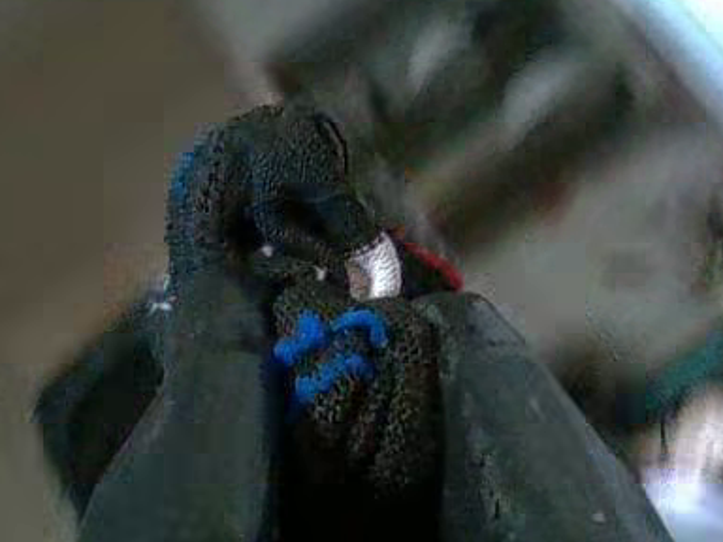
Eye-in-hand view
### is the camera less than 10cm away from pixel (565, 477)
Yes

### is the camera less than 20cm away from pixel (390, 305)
Yes

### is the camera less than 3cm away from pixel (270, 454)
No

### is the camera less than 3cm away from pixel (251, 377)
No

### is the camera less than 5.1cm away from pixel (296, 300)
No

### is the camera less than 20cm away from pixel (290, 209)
Yes

